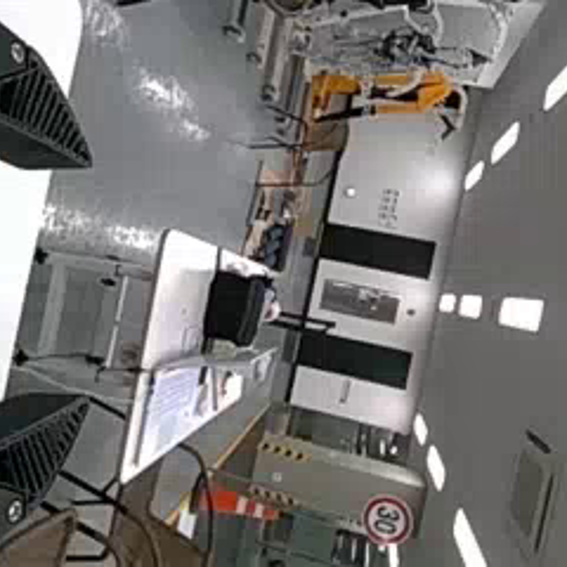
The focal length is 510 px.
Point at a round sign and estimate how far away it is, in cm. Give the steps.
Pixel: (388, 516)
Opposite edges: (365, 520), (412, 520)
Apparent span = 412 − 365 = 47 px
Physical span ≈ 44.8 cm
Depth = focal length × physical span ÷ apparent span = 510 × 44.8 ÷ 47 = 486.1 cm
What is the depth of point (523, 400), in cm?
440.9
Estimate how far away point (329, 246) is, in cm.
942.7
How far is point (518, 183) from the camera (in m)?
5.940
